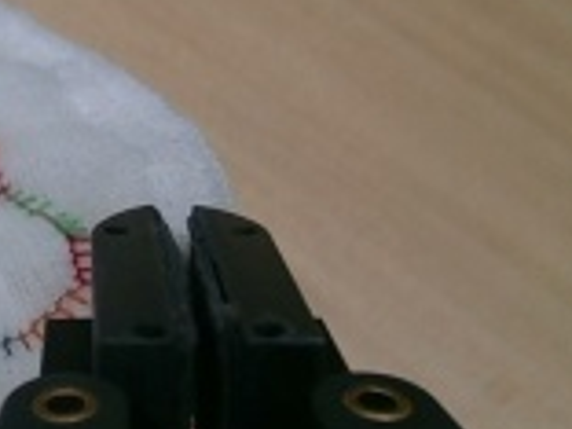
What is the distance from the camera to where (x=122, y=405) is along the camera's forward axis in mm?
68

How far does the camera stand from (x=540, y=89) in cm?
21.1

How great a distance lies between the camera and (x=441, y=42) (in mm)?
212

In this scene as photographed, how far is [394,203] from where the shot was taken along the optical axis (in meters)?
0.182

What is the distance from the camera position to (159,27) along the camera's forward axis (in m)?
0.191

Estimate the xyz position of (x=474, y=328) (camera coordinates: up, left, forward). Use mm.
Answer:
(-23, -36, 171)

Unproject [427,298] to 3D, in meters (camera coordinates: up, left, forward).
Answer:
(-0.017, -0.027, 0.172)

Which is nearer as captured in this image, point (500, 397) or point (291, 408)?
point (291, 408)

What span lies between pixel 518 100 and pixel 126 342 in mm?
154

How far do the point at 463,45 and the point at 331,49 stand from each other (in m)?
0.035

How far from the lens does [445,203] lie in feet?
0.608

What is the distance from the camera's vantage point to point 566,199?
19.5 centimetres

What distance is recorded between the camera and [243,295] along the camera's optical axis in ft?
0.279

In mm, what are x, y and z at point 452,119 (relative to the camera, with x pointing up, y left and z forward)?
(22, -37, 199)

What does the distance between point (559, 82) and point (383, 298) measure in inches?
3.19

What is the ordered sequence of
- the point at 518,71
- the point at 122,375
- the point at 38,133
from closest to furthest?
the point at 122,375
the point at 38,133
the point at 518,71

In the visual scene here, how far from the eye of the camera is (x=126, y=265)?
9.1 cm

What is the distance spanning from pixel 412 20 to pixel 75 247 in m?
0.114

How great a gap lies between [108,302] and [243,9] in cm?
13.4

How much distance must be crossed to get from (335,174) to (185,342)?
0.108 meters

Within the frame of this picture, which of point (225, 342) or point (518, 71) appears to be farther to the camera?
point (518, 71)

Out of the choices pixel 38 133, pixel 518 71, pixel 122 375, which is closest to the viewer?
pixel 122 375

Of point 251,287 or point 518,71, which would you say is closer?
point 251,287
